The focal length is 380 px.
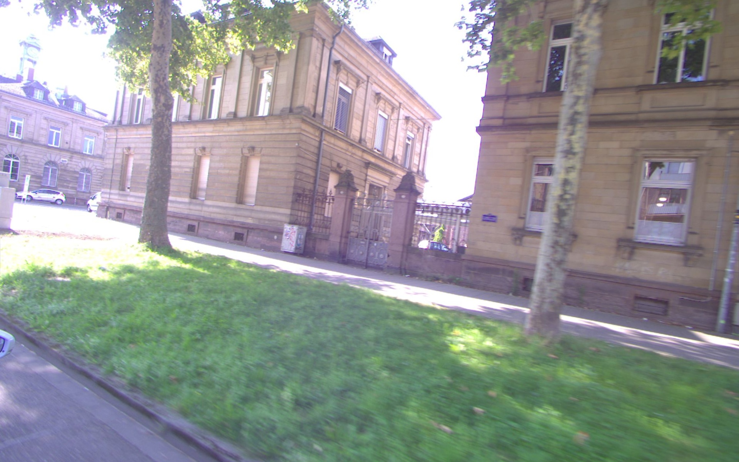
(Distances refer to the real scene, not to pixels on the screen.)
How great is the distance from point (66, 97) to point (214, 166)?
40.7 meters

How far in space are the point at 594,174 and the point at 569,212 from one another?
572 cm

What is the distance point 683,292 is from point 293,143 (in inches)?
529

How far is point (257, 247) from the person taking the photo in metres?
16.1

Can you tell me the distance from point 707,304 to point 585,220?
123 inches

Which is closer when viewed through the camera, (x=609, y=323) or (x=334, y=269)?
(x=609, y=323)

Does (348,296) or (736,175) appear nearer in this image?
(348,296)

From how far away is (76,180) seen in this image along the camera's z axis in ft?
148

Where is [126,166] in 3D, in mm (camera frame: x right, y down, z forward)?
(-14498, -4303, 22537)

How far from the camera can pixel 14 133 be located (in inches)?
1584

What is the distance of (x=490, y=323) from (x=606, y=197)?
608cm

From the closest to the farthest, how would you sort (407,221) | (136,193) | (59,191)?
(407,221) → (136,193) → (59,191)

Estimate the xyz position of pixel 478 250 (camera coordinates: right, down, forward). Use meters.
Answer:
(3.25, 0.25, 11.48)

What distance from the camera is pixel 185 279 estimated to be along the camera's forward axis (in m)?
7.02

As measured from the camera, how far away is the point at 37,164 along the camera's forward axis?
4193 cm

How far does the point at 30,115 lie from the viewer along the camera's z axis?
41033 mm

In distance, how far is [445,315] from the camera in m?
6.53

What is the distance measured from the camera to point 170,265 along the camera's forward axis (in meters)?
8.23

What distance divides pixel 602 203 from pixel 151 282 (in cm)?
1049

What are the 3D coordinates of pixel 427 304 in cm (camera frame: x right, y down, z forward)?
(113, 120, 754)

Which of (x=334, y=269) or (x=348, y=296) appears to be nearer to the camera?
(x=348, y=296)

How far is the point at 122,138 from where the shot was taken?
22.4 m

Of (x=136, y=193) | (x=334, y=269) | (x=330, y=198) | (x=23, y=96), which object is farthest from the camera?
(x=23, y=96)
